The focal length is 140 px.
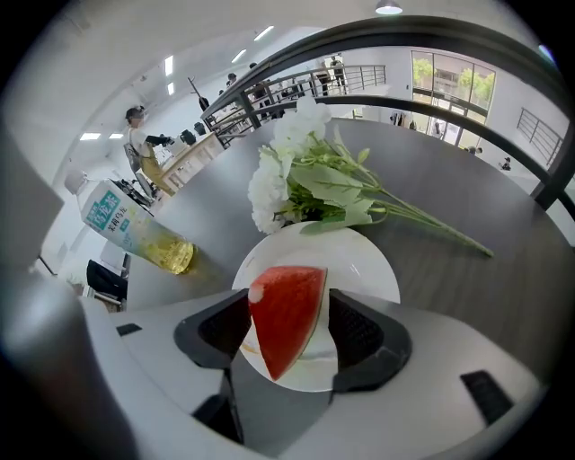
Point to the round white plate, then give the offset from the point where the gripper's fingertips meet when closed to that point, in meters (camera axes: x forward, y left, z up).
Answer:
[368, 260], offset (0.001, -0.078, 0.023)

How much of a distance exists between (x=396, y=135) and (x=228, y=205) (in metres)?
0.354

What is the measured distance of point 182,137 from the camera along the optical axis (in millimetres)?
1364

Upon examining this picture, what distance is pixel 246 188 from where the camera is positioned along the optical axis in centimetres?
24.4

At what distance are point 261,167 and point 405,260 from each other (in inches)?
6.25

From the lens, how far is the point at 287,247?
0.141 meters

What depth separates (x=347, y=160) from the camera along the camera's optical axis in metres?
0.113

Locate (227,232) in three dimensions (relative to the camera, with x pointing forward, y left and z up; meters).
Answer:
(0.197, 0.092, -0.009)

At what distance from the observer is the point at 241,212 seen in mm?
210

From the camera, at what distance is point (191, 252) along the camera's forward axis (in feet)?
0.633

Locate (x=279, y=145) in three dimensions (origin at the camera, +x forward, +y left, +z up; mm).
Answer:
(114, 7, 74)

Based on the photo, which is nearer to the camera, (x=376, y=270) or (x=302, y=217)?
(x=376, y=270)

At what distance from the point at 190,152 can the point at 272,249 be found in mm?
1682

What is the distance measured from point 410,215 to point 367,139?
0.614 feet

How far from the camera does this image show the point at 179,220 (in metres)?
0.279

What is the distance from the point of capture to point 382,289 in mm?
93

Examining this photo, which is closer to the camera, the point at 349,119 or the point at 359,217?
the point at 359,217

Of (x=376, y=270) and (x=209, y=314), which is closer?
(x=209, y=314)
